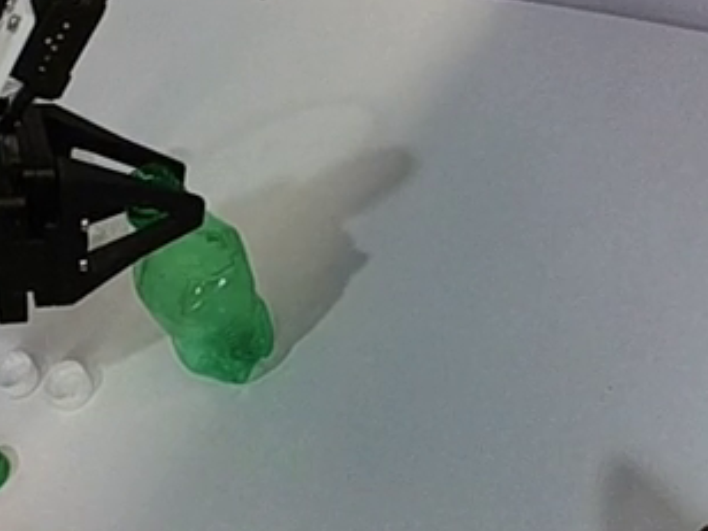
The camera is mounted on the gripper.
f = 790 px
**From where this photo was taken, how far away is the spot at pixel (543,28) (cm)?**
64.4 cm.

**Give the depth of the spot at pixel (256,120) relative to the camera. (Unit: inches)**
Around 25.0 in.

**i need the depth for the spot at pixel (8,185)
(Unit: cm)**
It's 29.7 cm away.

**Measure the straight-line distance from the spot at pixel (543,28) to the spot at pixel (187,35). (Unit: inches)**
About 13.9 in.

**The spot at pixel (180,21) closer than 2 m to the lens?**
yes

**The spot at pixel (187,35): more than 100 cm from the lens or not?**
no

